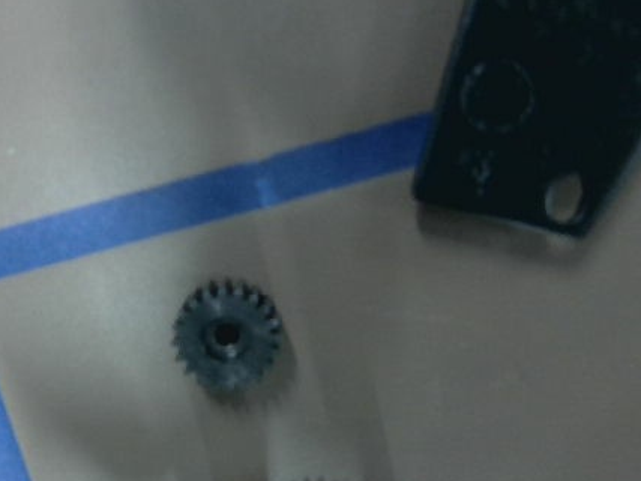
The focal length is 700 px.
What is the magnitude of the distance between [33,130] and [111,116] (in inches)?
0.63

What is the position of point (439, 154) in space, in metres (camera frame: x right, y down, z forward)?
(0.022, -0.016, 0.133)

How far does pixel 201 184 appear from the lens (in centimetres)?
14.1

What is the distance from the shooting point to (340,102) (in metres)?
0.141

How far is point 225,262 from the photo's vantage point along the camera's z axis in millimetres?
143

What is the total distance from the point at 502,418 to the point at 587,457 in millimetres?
21

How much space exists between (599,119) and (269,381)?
82mm

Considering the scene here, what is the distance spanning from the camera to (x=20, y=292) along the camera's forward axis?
0.141 metres

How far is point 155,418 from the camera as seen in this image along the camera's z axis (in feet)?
0.481

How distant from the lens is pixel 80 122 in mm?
138

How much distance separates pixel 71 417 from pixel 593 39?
0.128 meters

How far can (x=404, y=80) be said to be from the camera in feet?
0.463

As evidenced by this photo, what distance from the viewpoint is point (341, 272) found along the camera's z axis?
0.145 metres

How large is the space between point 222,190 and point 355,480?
6.9 cm

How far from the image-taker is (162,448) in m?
0.148

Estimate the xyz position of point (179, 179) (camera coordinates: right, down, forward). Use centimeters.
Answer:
(-2.9, -1.2, 14.1)

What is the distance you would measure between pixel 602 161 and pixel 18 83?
11.3 cm

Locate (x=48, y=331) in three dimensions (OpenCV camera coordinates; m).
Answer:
(-0.058, 0.019, 0.143)
